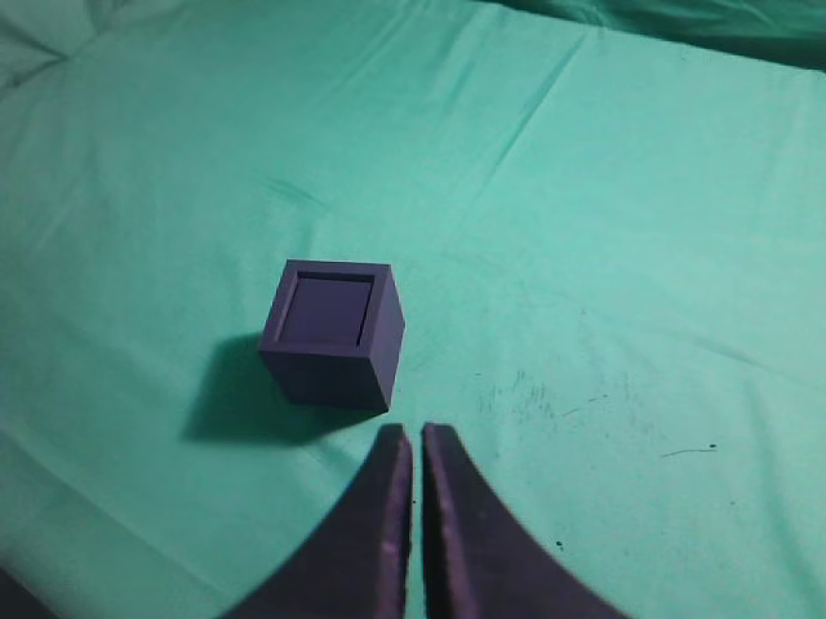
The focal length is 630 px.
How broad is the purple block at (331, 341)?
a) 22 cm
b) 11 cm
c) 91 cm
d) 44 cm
b
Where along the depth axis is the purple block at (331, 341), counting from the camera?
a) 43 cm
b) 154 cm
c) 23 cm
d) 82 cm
a
